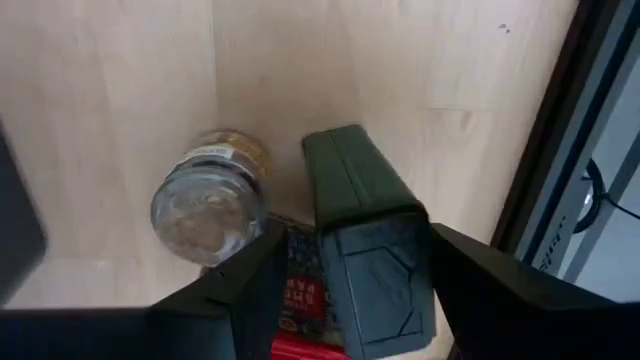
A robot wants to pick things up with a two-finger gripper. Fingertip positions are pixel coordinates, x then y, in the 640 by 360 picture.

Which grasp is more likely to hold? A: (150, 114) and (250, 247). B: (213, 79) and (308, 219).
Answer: A

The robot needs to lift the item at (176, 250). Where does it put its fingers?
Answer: [[180, 98], [237, 256]]

